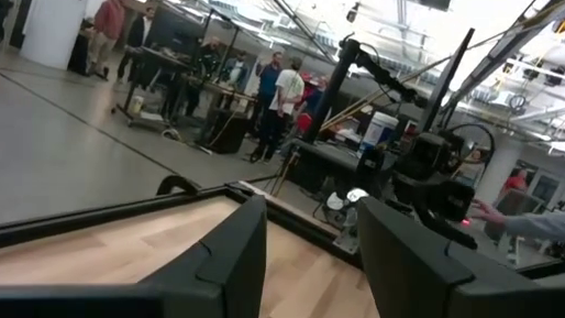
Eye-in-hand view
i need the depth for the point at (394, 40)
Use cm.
479.1 cm.
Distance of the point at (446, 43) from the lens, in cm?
462.1 cm.
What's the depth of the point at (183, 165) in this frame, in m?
3.565 m.
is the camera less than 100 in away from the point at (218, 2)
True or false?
False.
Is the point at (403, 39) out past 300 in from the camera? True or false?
False.
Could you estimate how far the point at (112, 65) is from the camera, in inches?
206.7 in.
